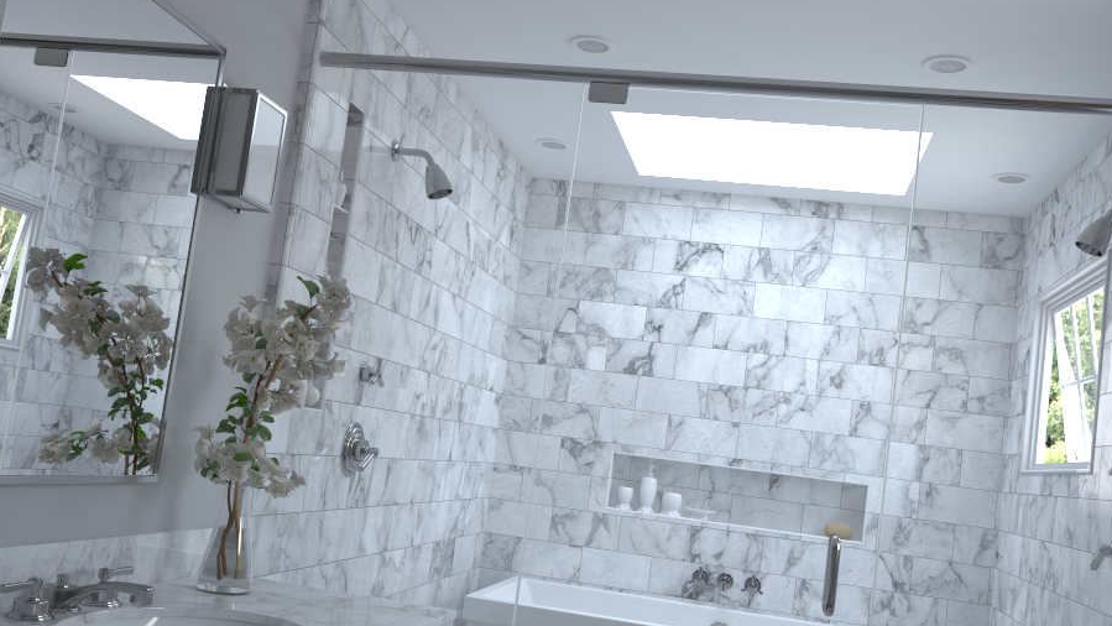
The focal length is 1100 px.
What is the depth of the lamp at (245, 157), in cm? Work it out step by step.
Endpoints: (256, 90), (236, 209)
True size ≈ 28.4 cm
Apparent size = √((256 - 236)² + (209 - 90)²) = 121 px
Depth = focal length · true size / apparent size = 1100 · 28.4 / 121 = 258.2 cm
